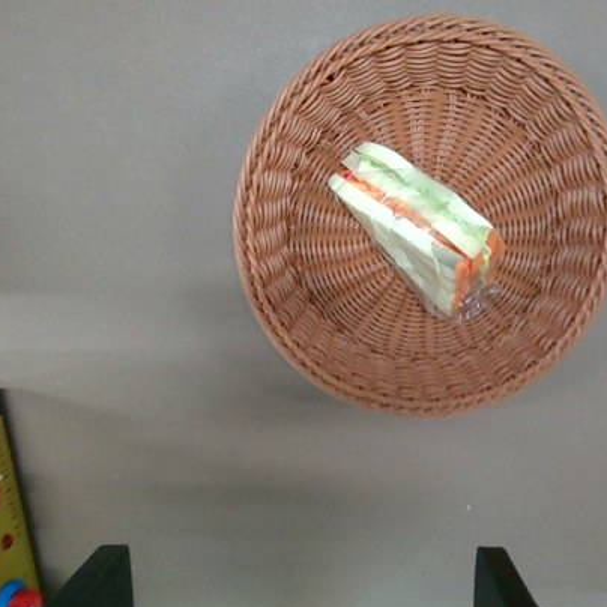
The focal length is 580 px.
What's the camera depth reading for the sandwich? 38.8cm.
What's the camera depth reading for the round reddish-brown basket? 48.2cm.
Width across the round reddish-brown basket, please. 28.7cm.
